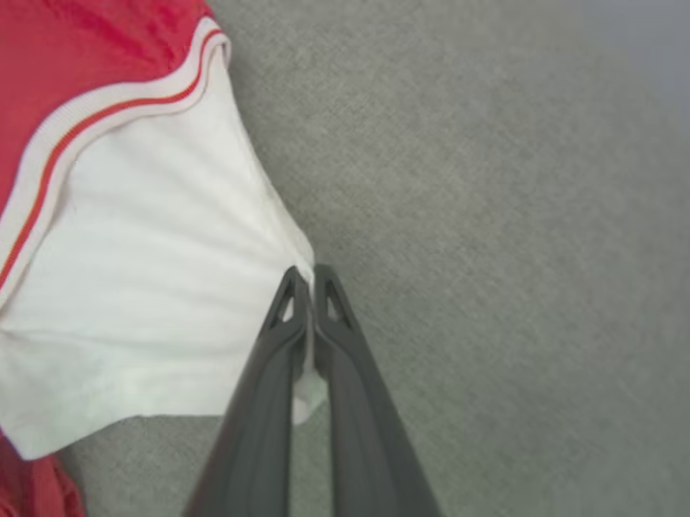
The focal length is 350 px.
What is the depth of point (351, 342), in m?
0.074
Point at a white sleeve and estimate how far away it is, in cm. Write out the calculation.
Pixel: (148, 287)
Opposite edges: (27, 458), (250, 143)
Apparent size = sqrt((250 - 27)**2 + (458 - 143)**2) = 386 px
True size ~ 13.2 cm
Distance = focal length * true size / apparent size = 350 * 13.2 / 386 = 12.0 cm
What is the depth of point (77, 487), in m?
0.129
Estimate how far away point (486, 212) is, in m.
0.149
